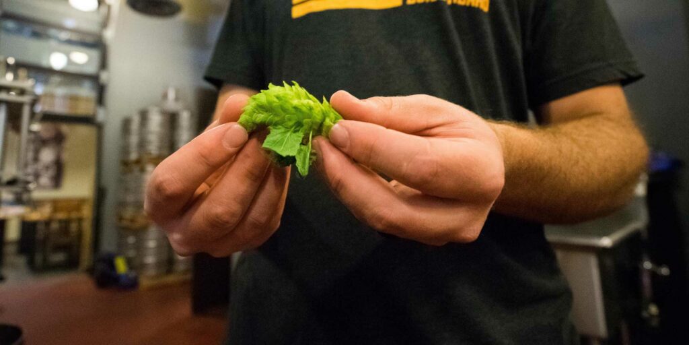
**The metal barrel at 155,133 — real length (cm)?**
53.9 cm.

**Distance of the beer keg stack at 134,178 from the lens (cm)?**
478.0 cm.

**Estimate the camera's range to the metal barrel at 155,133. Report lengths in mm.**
4720 mm.

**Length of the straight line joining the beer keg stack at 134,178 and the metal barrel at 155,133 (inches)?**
20.8 in.

